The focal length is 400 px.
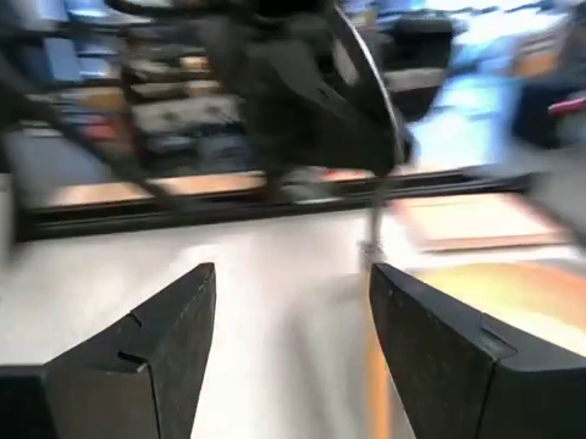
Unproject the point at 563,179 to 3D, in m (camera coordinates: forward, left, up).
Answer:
(2.095, -1.363, 0.200)

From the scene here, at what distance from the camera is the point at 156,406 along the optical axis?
2.48 inches

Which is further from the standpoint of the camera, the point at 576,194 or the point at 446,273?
the point at 576,194

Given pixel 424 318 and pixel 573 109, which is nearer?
pixel 424 318

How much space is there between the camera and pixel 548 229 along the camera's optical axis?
20.22 inches

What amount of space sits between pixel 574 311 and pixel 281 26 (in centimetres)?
37.5

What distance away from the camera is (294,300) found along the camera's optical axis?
412 mm

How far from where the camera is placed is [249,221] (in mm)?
537

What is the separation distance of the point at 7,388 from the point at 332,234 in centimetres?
48.4

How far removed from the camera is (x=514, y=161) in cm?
227.3

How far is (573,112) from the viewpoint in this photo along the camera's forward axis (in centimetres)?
230.2

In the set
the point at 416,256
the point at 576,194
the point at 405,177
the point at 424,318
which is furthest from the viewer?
the point at 576,194

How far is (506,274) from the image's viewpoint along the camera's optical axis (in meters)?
0.409

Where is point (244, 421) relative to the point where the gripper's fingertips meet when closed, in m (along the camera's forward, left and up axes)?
(0.191, 0.041, -0.134)

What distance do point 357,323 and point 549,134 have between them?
245.0cm

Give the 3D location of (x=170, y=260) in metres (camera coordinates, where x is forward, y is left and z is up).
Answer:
(0.463, 0.143, -0.048)

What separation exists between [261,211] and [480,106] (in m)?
3.006

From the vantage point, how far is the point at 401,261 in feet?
1.534

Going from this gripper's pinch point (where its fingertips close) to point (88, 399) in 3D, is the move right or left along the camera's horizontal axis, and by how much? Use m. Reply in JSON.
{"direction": "left", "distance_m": 0.026}

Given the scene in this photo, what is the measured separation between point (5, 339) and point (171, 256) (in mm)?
180

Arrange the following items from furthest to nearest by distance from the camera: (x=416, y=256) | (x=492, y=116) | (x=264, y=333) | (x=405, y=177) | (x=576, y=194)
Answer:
(x=492, y=116), (x=576, y=194), (x=405, y=177), (x=416, y=256), (x=264, y=333)

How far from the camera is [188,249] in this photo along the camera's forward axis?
482mm

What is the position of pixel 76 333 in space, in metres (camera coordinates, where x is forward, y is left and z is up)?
(0.368, 0.204, -0.108)

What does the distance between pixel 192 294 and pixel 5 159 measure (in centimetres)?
47.7

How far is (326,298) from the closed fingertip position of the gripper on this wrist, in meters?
0.313

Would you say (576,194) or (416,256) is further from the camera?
(576,194)

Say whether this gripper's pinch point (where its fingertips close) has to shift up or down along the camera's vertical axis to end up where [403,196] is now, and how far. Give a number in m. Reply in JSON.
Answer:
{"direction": "up", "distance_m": 0.050}
